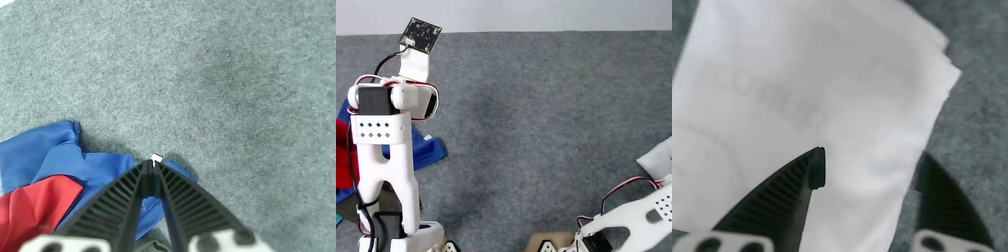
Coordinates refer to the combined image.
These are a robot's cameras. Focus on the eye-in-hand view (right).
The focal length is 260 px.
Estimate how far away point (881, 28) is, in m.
0.16
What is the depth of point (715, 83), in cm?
15.2
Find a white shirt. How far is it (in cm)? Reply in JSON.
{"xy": [798, 72], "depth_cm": 15.9}
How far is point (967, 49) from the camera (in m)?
0.17
